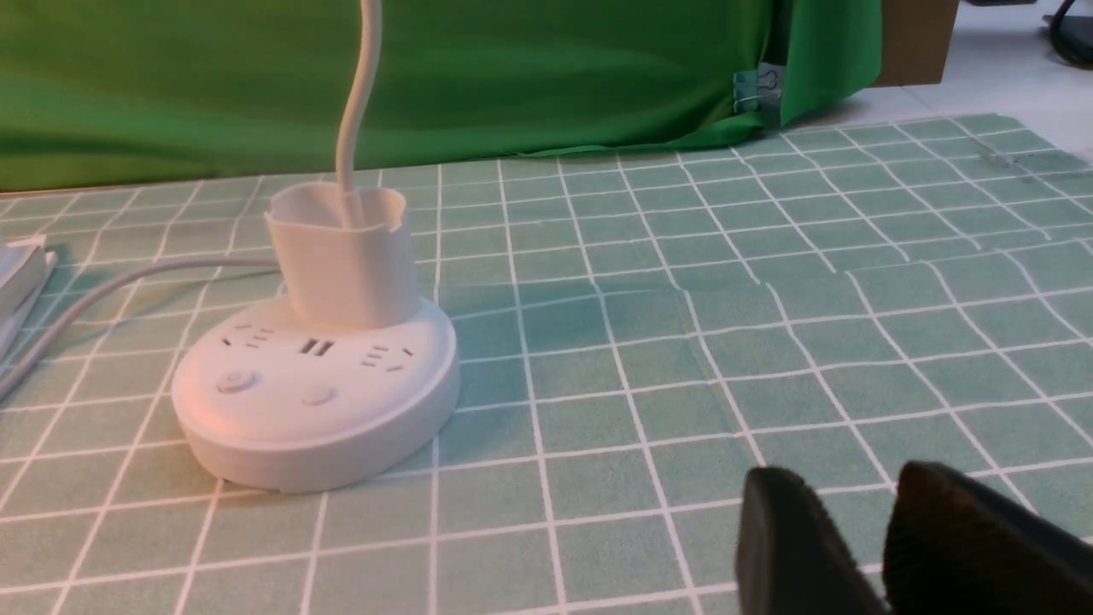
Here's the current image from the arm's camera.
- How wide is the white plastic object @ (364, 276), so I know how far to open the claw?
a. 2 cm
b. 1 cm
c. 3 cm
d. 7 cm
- d. 7 cm
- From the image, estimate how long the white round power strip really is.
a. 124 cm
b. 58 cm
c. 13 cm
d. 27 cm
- c. 13 cm
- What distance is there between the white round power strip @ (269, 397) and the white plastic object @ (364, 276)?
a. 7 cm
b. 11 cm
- a. 7 cm
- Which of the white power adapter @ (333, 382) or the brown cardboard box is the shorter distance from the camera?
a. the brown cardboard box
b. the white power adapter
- b. the white power adapter
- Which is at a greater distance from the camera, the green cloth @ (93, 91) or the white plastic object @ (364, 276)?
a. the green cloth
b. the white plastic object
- a. the green cloth
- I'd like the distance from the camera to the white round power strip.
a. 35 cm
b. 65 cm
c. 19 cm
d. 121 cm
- a. 35 cm
